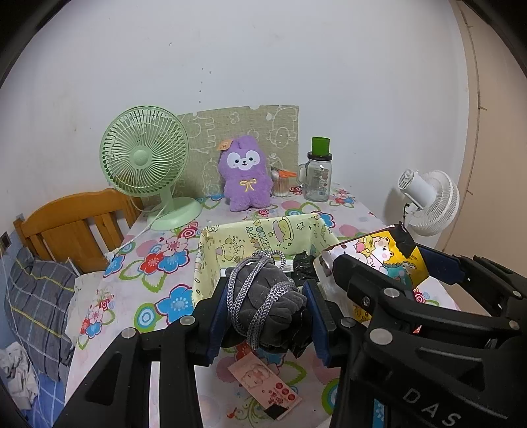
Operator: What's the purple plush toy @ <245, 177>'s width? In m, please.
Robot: Around 0.125 m.
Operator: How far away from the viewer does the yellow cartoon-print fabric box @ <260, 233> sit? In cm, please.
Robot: Around 33.0 cm.
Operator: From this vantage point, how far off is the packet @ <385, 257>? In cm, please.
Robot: Around 11.7 cm.
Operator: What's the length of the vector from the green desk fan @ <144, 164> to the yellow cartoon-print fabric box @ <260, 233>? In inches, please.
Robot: Around 11.3 in.
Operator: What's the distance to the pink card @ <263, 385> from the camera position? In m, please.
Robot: Around 0.187 m.
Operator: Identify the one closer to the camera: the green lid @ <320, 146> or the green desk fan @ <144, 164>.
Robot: The green desk fan.
